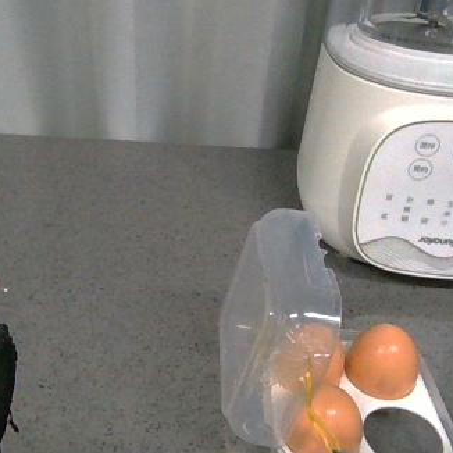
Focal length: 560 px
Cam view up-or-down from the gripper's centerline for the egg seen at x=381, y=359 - down
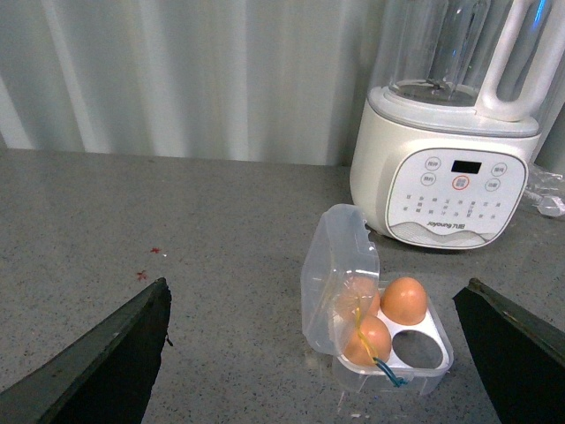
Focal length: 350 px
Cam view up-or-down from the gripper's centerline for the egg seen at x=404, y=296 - down
